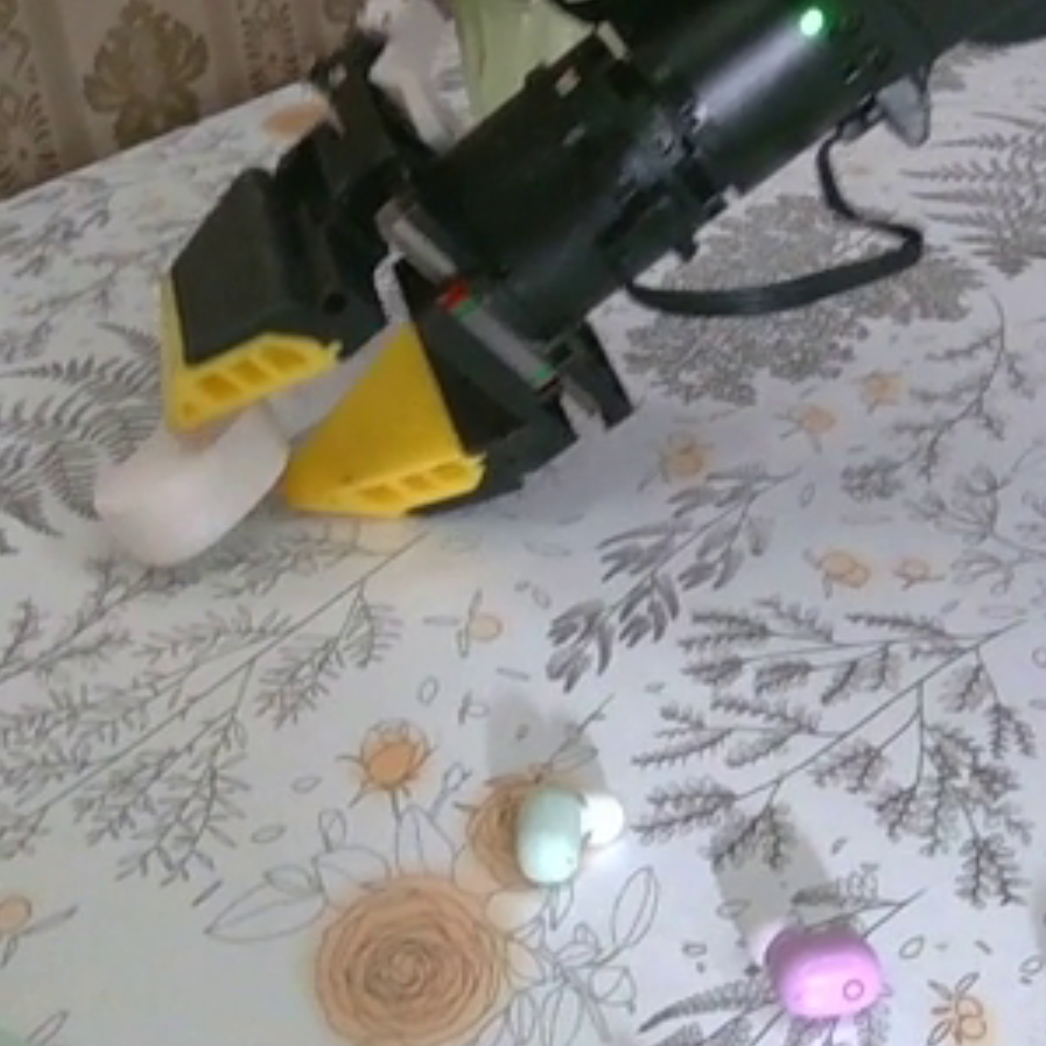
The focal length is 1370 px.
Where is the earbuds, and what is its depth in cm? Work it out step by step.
Location: (823, 974)
Endpoints: (773, 991), (869, 949)
Apparent size = sqrt((869 - 773)^2 + (991 - 949)^2) = 105 px
Real size: about 2.0 cm
Distance = focal length * real size / apparent size = 1370 * 2.0 / 105 = 26.1 cm
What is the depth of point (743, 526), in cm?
39.1
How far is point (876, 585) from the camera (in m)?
0.368
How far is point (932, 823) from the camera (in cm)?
30.4
